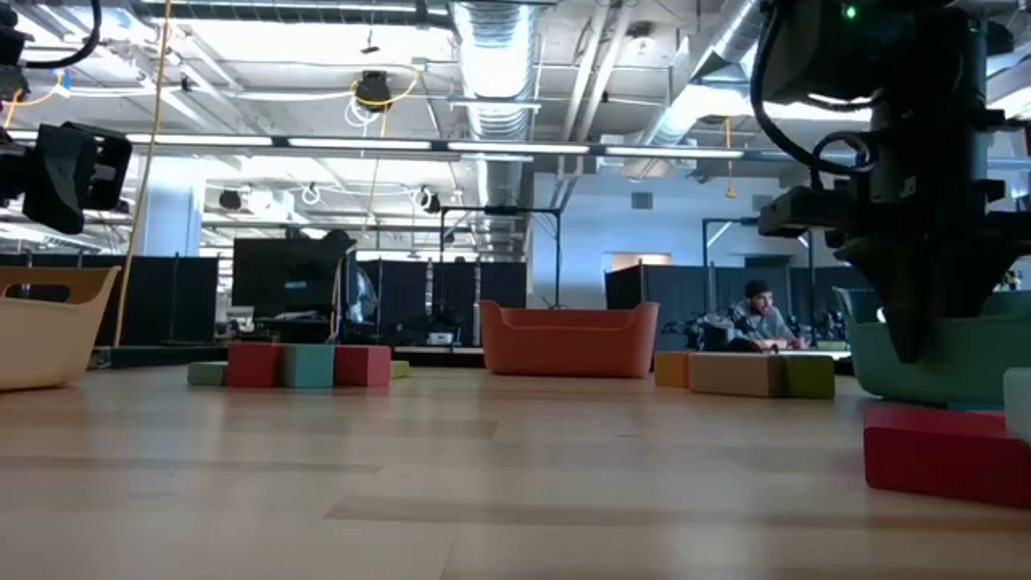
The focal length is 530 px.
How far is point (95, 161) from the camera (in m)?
0.350
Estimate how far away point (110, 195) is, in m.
0.363
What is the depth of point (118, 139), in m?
0.350
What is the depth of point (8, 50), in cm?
30.4
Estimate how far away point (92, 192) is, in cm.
36.6
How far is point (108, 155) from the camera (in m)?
0.354
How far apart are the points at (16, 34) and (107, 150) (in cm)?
7.6
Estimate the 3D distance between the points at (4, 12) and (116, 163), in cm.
9.5
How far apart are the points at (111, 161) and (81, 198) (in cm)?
3.2
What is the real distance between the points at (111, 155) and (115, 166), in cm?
0.7
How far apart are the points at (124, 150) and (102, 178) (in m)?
0.031
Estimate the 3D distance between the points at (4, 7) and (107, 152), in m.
0.090
